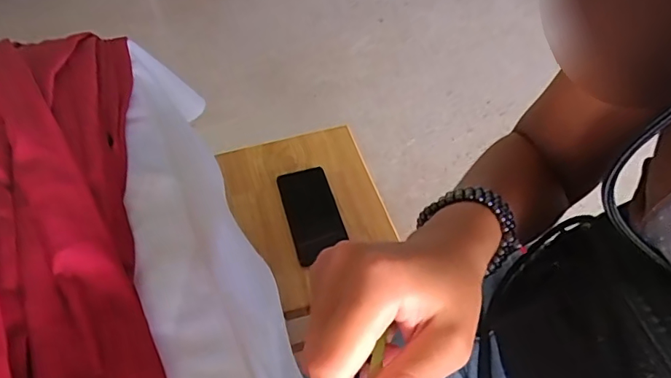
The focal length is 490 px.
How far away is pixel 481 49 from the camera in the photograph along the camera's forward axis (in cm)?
164.7

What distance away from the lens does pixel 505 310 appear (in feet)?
1.09

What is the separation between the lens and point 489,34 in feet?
5.61

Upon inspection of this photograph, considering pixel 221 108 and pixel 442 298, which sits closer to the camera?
pixel 442 298

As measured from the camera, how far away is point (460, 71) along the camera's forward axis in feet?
5.21

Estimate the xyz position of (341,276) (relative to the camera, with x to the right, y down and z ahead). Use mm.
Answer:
(2, 40, 217)

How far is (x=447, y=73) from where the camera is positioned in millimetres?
1585

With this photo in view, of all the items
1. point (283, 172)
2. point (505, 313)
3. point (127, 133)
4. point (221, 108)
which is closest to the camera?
point (505, 313)

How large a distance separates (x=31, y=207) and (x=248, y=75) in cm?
125.5

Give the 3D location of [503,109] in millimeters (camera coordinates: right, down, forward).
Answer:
(486, -228, 1462)

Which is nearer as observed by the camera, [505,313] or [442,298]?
[442,298]

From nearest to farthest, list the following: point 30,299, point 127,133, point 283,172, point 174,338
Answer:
point 30,299 → point 174,338 → point 127,133 → point 283,172

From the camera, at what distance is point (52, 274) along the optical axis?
0.848 feet

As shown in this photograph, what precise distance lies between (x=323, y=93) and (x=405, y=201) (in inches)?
18.16

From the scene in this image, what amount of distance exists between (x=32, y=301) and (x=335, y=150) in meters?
0.59

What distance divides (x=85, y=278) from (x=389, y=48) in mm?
1531

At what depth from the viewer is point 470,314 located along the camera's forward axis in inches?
8.73

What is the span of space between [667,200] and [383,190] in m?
1.03

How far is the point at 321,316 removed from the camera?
0.681 feet

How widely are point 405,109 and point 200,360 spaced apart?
1.27 meters

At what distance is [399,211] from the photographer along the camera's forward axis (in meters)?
1.24

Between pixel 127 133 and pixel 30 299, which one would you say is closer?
pixel 30 299

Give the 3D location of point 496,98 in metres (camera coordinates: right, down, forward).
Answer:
(0.479, -0.269, 1.499)
